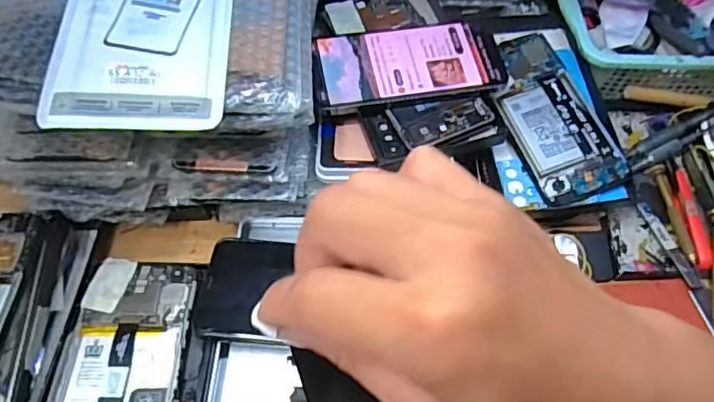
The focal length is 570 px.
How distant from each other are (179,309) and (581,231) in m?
0.305

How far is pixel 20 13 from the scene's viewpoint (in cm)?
36.6

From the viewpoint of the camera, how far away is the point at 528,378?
0.165m

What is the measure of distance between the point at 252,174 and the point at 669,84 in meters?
0.355

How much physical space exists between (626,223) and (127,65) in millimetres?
367

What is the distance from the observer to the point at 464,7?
0.507m

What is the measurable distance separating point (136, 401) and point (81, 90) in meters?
0.189

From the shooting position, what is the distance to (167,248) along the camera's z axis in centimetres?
44.9

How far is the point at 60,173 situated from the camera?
15.74 inches

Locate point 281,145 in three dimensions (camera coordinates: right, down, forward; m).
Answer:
(-0.049, -0.036, 0.393)

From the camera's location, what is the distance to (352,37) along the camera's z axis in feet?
1.452

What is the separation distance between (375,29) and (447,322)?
34.7 cm

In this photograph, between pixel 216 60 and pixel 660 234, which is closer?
pixel 216 60

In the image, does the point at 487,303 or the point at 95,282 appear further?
the point at 95,282

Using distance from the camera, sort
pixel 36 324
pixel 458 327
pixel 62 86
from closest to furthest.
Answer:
pixel 458 327
pixel 62 86
pixel 36 324

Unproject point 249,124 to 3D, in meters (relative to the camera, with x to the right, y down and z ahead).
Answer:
(-0.062, -0.045, 0.351)

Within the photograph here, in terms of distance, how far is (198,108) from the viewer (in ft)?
1.094

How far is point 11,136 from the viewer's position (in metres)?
0.392

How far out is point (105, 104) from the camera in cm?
33.2

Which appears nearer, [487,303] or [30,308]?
[487,303]

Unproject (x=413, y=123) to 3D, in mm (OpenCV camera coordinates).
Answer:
(41, -55, 411)

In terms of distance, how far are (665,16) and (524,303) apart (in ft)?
1.387

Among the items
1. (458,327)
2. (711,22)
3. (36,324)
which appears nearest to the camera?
(458,327)
